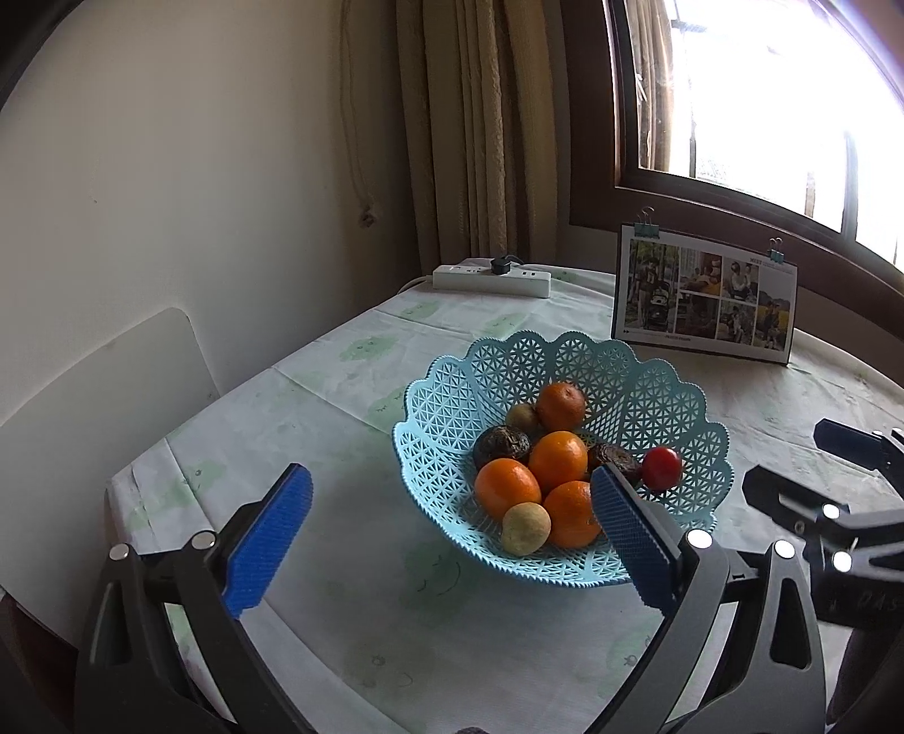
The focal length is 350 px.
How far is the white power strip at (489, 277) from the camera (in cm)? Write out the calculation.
Actual size ≈ 18.5 cm
Opposite edges: (432, 273), (550, 283)
Size in pixels = √((550 - 432)² + (283 - 273)²) = 118 px
Distance from the camera = focal length × actual size / size in pixels = 350 × 18.5 / 118 = 54.9 cm
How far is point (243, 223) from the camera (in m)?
0.530
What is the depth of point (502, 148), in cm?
64.3
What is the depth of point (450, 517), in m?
0.175
